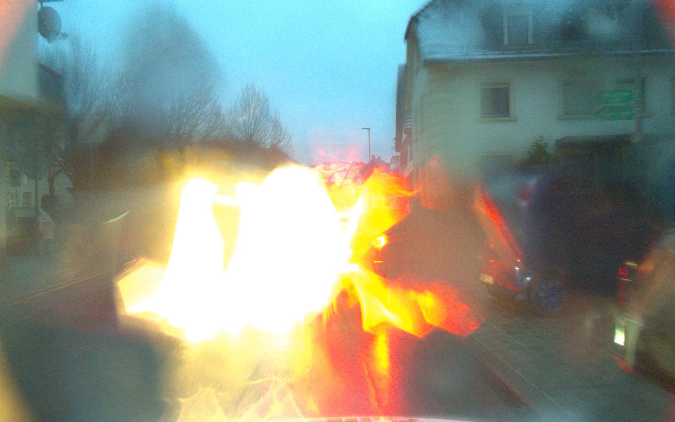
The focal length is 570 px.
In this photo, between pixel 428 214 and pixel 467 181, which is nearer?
pixel 467 181

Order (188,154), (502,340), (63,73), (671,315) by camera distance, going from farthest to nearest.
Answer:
(188,154) → (63,73) → (502,340) → (671,315)

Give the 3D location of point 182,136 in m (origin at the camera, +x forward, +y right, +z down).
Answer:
(31.26, -8.82, -3.73)

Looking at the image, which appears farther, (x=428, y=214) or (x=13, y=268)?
(x=428, y=214)

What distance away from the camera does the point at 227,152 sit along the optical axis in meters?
38.8

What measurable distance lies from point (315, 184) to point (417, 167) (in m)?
12.7

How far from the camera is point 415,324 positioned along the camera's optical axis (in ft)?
24.7

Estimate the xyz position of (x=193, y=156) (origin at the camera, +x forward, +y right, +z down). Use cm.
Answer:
(3400, -895, -290)

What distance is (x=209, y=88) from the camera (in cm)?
3333

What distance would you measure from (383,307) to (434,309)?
1121 millimetres

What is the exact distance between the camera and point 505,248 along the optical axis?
25.8ft

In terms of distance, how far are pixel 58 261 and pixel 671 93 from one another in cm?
2168

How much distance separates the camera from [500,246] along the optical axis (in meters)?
7.90

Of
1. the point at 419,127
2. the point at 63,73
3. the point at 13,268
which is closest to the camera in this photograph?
the point at 13,268

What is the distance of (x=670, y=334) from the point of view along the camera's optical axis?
2.83 metres

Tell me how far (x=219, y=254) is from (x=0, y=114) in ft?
21.7

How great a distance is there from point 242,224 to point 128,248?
140 inches

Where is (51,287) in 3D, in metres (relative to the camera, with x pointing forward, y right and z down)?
(10.91, -5.59, 1.47)

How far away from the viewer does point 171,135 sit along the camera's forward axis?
103 ft

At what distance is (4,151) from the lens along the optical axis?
526 inches

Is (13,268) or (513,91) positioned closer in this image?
(13,268)

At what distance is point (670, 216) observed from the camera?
11.1 ft

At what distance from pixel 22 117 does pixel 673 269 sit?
15.7 metres
